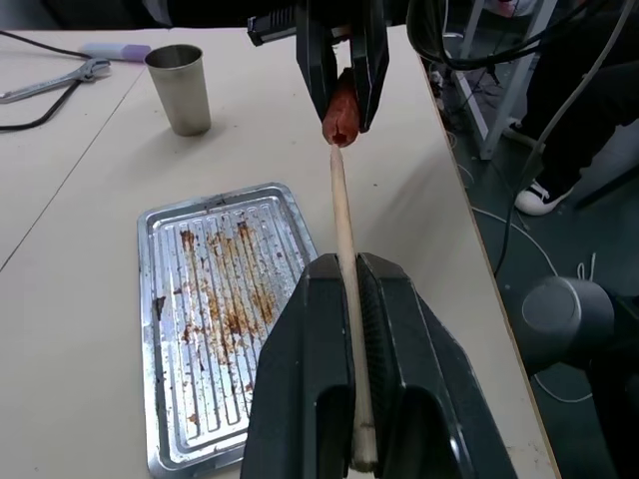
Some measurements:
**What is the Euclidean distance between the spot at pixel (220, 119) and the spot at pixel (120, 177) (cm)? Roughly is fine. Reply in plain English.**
My estimate is 14 centimetres.

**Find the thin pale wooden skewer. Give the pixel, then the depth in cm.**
(342, 239), 10 centimetres

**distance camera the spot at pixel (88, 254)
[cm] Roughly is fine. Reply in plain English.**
33 centimetres, roughly.

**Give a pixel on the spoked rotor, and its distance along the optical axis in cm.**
I can't tell, because I don't see any spoked rotor.

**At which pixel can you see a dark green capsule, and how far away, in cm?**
No dark green capsule in view, so I can't say.

